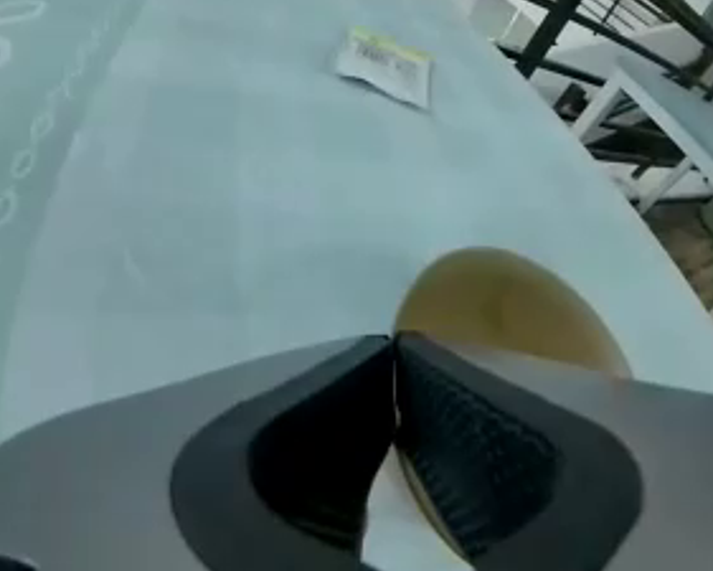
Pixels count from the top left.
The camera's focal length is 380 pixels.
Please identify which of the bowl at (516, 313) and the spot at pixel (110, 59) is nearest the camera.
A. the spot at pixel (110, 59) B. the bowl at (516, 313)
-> B. the bowl at (516, 313)
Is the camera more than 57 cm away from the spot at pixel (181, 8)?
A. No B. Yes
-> A. No
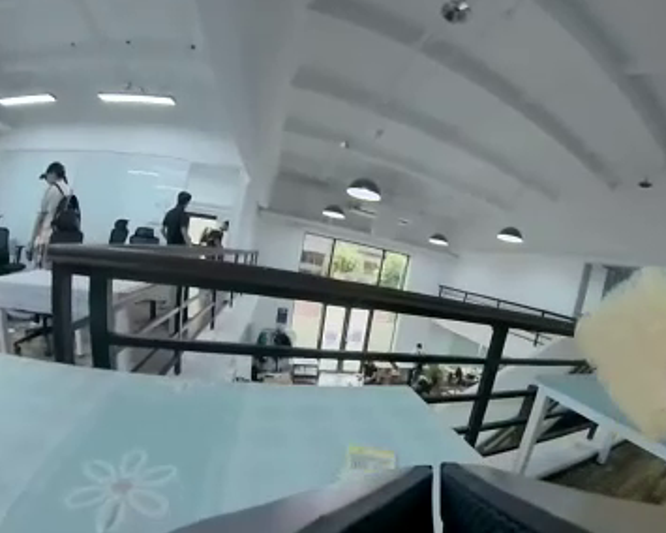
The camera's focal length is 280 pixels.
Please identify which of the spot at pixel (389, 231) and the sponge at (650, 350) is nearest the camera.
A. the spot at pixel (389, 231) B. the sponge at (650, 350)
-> B. the sponge at (650, 350)
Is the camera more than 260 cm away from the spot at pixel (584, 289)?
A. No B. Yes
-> B. Yes
